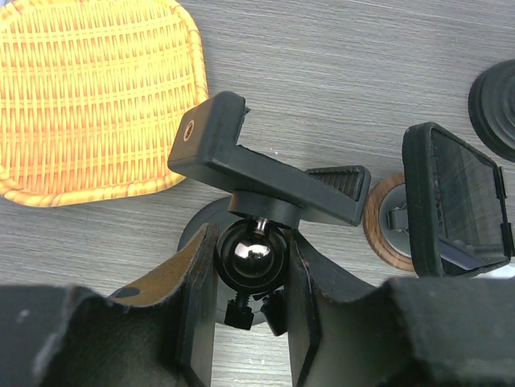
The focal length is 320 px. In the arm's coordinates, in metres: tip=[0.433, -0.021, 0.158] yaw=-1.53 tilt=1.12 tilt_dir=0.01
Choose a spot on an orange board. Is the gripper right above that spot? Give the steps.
Orange board: at (102, 76)
Where the gripper would land: (251, 234)
Offset right in the picture ~ -0.134 m
Offset up in the picture ~ 0.162 m
Picture right, in the arm's axes = (cos(yaw), sin(yaw)) = (cos(-1.53), sin(-1.53)) = (0.041, -0.999)
Picture up, in the arm's axes = (-sin(yaw), cos(yaw)) = (0.999, 0.041)
Move = offset right * picture right + offset up * picture up = -0.134 * (0.041, -0.999) + 0.162 * (0.999, 0.041) = (0.156, 0.141) m
Goal = tip + move = (0.433, -0.021) + (0.156, 0.141) = (0.589, 0.120) m
Length of the move = sqrt(0.156**2 + 0.141**2) = 0.210 m
Lined up (within 0.02 m)? 0.210 >= 0.02, so no
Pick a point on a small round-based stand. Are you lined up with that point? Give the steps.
Small round-based stand: at (385, 217)
Where the gripper would land: (251, 234)
Offset right in the picture ~ 0.130 m
Offset up in the picture ~ 0.031 m
Picture right, in the arm's axes = (cos(yaw), sin(yaw)) = (cos(-1.53), sin(-1.53)) = (0.041, -0.999)
Picture up, in the arm's axes = (-sin(yaw), cos(yaw)) = (0.999, 0.041)
Move = offset right * picture right + offset up * picture up = 0.130 * (0.041, -0.999) + 0.031 * (0.999, 0.041) = (0.036, -0.129) m
Goal = tip + move = (0.433, -0.021) + (0.036, -0.129) = (0.469, -0.150) m
Length of the move = sqrt(0.036**2 + (-0.129)**2) = 0.134 m
Lined up (within 0.02 m)? 0.134 >= 0.02, so no
